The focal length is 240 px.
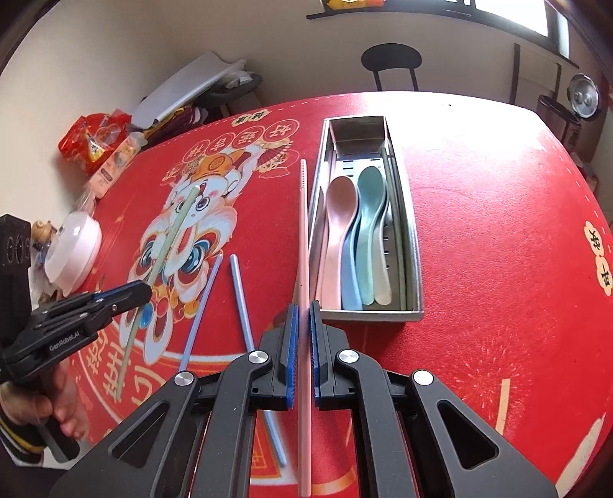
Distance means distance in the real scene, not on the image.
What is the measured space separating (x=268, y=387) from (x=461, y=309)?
0.18 metres

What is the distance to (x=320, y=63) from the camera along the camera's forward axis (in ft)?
2.87

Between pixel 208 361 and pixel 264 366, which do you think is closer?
pixel 264 366

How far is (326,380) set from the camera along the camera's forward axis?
0.233 ft

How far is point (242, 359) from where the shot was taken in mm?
77

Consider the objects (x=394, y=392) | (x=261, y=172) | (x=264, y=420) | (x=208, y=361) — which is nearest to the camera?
(x=394, y=392)

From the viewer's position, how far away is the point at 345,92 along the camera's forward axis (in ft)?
3.27

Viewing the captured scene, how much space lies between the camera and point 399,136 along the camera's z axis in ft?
1.01

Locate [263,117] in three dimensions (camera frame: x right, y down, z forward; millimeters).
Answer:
(-87, -311, 464)

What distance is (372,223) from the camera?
0.697 ft

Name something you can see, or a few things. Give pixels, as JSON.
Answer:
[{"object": "pink chopstick", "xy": [303, 238]}]

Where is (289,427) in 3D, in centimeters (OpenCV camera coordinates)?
(-1.1, 14.6, 16.2)

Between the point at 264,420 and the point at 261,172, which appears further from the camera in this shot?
the point at 261,172

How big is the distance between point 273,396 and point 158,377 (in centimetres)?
24.5

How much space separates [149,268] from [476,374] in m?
0.43

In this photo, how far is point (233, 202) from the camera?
1.071ft

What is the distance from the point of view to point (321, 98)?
44.3 centimetres

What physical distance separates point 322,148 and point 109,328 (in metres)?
0.42
